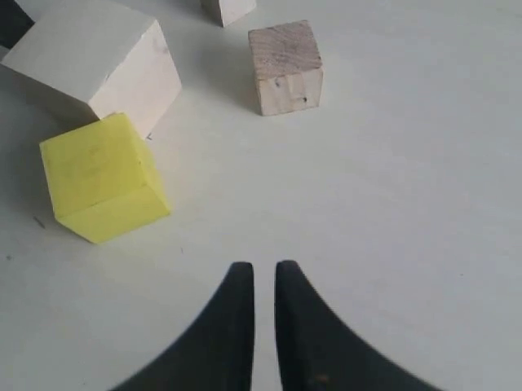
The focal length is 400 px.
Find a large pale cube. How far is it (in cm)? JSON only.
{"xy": [98, 61], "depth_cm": 27.0}
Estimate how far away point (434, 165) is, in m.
0.31
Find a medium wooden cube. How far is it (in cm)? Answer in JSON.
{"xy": [285, 65], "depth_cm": 30.0}
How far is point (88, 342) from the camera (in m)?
0.28
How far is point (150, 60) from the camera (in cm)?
29.7
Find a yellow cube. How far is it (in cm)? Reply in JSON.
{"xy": [102, 175], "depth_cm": 25.7}
